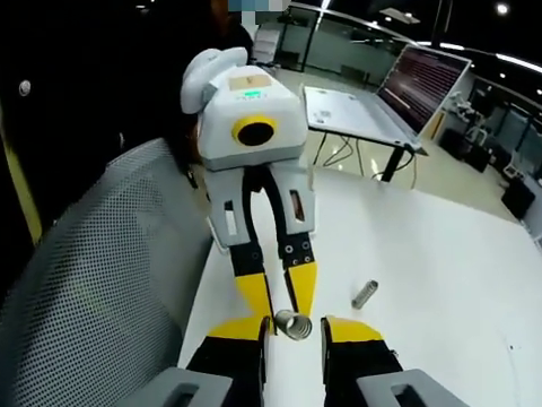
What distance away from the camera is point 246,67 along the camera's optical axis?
143 mm

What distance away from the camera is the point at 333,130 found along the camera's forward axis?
45.9 centimetres

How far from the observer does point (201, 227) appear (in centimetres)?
34.6

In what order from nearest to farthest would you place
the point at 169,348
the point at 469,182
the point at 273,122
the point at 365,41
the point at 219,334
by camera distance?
the point at 219,334
the point at 273,122
the point at 169,348
the point at 469,182
the point at 365,41

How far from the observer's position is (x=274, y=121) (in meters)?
0.136

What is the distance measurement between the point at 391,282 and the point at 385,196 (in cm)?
26.3

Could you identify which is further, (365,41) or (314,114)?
(365,41)

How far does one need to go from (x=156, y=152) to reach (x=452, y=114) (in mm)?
5127

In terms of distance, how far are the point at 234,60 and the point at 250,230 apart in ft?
0.400

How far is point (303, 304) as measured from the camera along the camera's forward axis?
0.153 m

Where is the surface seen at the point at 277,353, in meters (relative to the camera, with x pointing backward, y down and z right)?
(-0.239, 0.173, 0.004)

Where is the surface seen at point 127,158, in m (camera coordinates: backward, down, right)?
(-0.222, -0.049, -0.156)

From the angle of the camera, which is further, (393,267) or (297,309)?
(393,267)

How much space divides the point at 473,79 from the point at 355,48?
2.835m

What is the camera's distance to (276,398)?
195 mm

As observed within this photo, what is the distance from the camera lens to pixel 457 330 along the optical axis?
0.872 feet

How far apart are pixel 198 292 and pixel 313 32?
6.053 metres

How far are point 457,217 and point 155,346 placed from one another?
75.4 centimetres

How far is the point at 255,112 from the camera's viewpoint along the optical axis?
0.424ft

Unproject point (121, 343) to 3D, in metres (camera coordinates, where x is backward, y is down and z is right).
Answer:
(-0.176, 0.136, -0.155)

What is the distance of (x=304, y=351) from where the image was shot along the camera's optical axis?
245 mm

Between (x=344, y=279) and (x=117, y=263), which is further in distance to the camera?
(x=344, y=279)

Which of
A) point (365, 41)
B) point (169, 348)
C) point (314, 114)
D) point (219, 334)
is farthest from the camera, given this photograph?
point (365, 41)
